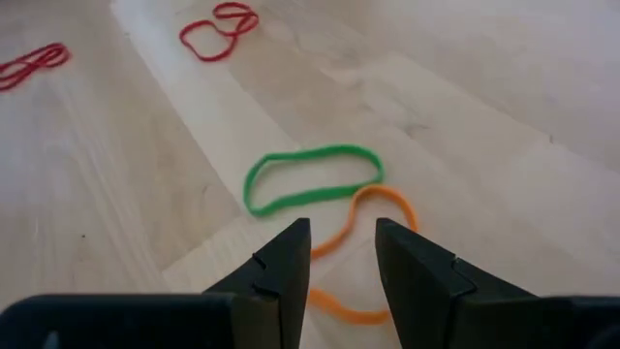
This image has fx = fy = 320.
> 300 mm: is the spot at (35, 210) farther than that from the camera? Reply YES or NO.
NO.
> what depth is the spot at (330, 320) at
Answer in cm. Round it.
12 cm.
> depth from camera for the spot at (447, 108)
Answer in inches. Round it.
7 in.
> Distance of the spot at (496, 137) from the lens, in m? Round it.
0.16 m.
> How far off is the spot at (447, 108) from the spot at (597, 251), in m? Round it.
0.09 m.
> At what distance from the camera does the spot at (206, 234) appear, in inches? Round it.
6 in.
